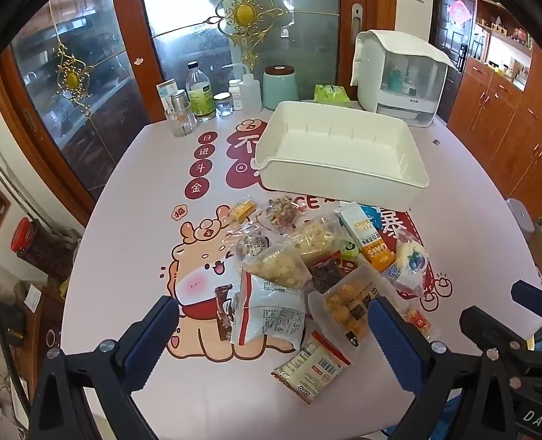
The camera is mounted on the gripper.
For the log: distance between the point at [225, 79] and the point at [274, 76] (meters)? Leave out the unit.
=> 0.192
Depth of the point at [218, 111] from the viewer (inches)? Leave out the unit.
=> 26.0
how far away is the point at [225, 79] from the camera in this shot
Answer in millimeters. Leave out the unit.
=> 648
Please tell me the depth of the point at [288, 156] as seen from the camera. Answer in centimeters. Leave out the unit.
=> 50.2
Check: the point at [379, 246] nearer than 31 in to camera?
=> Yes
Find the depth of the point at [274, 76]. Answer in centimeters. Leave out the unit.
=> 56.4
